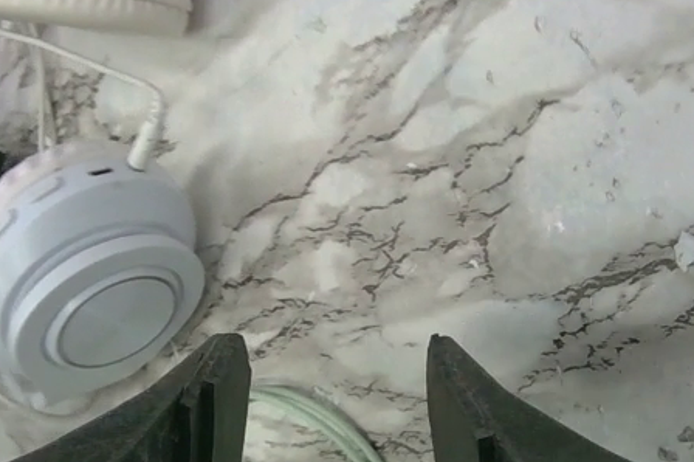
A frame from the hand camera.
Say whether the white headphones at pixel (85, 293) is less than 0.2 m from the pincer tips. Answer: yes
